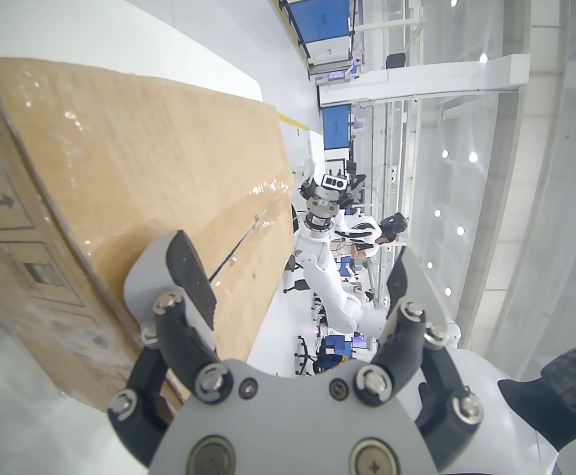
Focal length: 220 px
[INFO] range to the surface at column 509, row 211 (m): 3.849
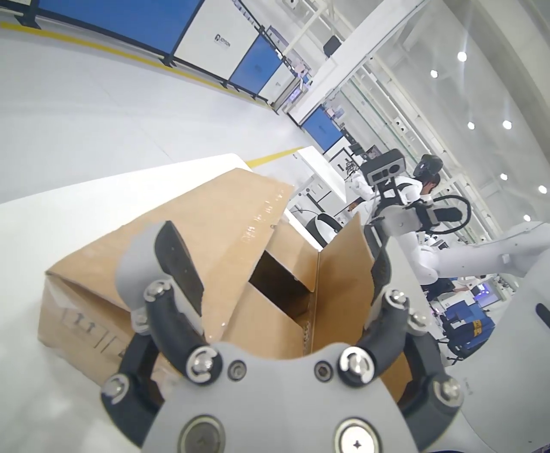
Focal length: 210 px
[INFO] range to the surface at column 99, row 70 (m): 1.489
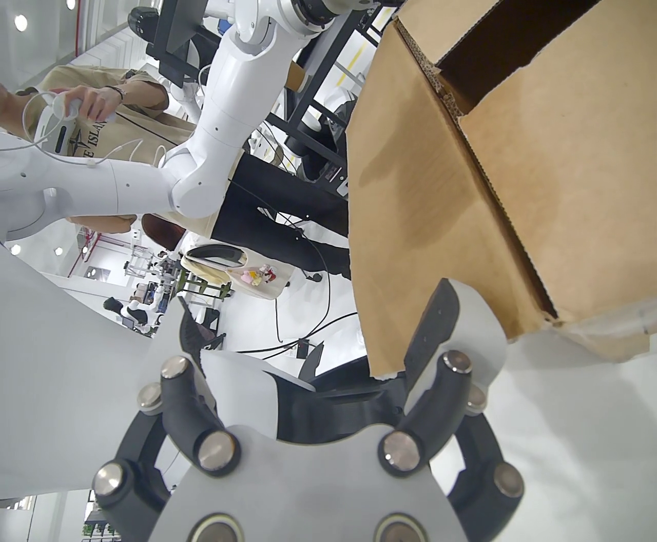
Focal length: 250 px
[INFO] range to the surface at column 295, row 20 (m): 0.278
